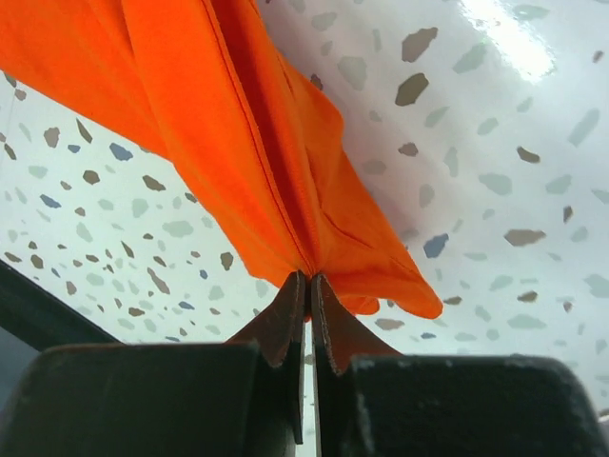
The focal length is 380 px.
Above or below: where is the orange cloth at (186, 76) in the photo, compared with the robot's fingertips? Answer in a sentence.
In the photo, the orange cloth at (186, 76) is above the robot's fingertips.
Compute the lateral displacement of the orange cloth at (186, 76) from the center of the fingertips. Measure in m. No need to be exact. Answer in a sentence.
In the left-right direction, the orange cloth at (186, 76) is displaced from the claw by 0.05m to the left.
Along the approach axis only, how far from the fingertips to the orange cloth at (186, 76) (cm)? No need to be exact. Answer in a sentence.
Only counting the approach direction, the orange cloth at (186, 76) is forward of the fingertip plane by 6cm.
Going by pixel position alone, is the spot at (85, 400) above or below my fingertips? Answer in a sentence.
In the 2D image, the spot at (85, 400) is below the fingertips.
